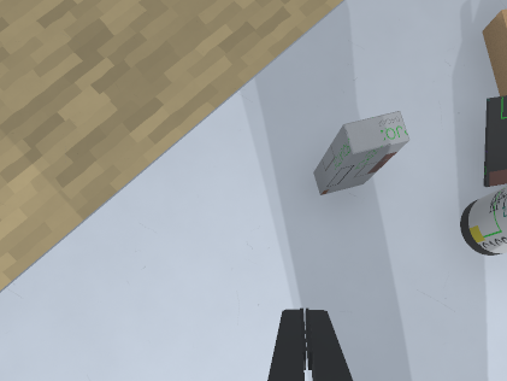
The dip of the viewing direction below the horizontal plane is 75°.
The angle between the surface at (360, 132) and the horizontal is 0°.
